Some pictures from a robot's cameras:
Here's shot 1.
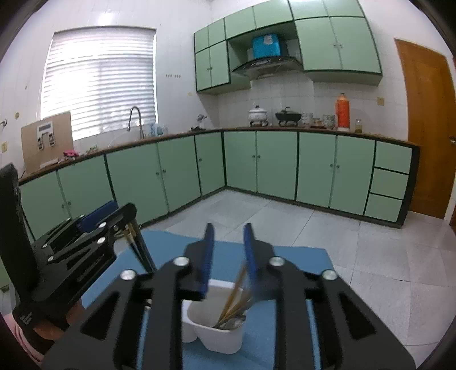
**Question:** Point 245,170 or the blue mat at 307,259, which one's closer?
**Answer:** blue mat at 307,259

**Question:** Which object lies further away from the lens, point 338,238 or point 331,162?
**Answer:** point 331,162

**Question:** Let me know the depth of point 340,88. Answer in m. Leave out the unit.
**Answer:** 1.43

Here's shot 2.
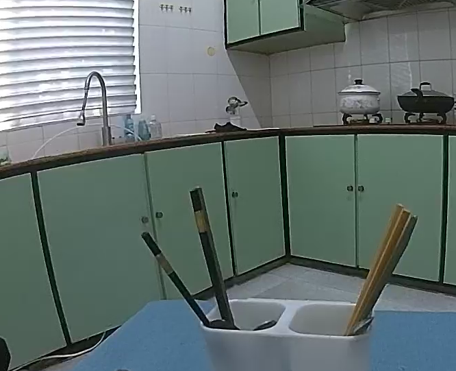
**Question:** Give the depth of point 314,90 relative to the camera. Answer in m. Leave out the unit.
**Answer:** 2.76

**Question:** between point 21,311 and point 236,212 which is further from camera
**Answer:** point 236,212

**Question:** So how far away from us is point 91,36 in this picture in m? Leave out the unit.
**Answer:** 2.12

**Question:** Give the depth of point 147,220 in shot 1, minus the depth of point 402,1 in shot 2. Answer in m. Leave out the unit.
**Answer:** -0.52

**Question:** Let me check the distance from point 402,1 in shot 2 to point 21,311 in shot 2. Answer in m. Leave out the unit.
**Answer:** 2.32

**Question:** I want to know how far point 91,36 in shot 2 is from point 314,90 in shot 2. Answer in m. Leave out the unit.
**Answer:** 1.48

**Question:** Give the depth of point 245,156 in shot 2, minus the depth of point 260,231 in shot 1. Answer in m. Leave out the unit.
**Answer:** 0.80

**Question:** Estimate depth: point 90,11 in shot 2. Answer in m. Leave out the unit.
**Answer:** 2.09

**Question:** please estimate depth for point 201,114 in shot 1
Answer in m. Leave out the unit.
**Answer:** 2.29

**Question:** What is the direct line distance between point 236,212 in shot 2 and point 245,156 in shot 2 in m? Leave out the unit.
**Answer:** 0.29

